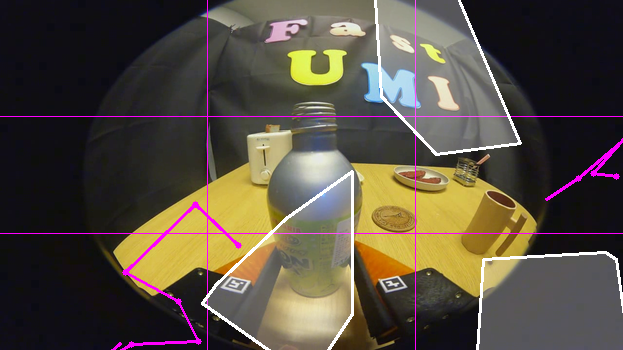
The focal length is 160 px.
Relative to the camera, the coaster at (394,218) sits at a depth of 0.258 meters.
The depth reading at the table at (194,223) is 0.232 meters.
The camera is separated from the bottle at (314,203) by 0.080 meters.
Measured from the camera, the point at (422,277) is 0.061 meters away.
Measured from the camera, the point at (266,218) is 0.270 meters away.
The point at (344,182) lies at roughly 0.087 meters from the camera.
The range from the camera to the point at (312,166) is 0.085 meters.
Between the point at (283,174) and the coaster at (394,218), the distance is 0.248 meters.
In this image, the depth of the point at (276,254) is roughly 0.117 meters.
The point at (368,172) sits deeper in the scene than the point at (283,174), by 0.444 meters.
